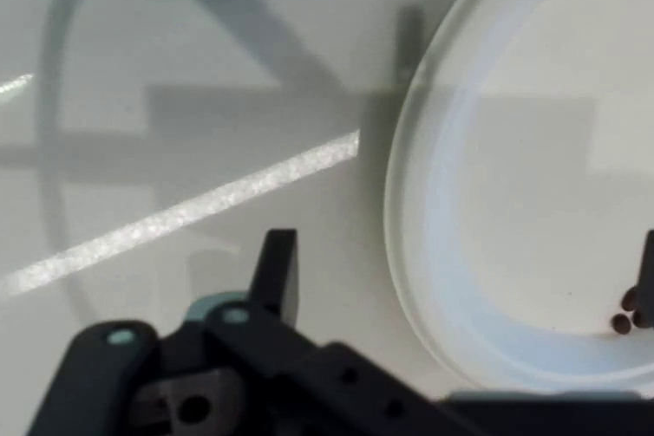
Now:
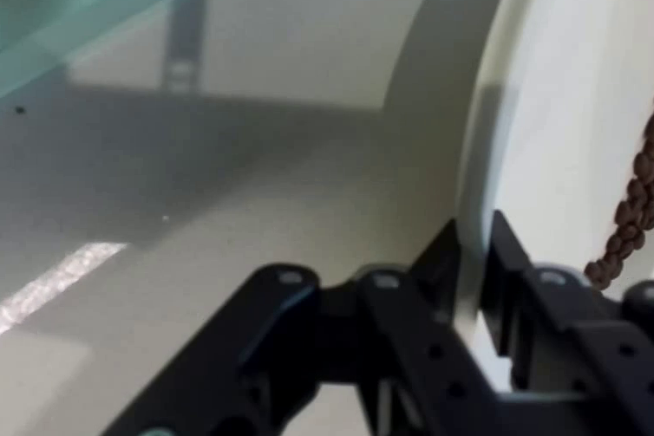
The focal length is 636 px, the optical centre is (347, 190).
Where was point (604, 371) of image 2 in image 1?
on the gripper
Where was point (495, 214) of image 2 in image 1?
moved
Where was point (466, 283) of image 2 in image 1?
on the gripper
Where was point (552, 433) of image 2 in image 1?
on the gripper
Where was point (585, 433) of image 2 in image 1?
on the gripper
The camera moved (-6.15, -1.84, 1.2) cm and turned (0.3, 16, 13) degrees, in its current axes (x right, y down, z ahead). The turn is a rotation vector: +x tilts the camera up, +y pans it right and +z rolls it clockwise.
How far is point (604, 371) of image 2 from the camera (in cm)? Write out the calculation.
Same point in image 1: it moves with the camera, so can't triangulate
Estimated depth: about 9.2 cm
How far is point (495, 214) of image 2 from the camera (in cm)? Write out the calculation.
Same point in image 1: it moved, so can't triangulate
Estimated depth: about 16.1 cm
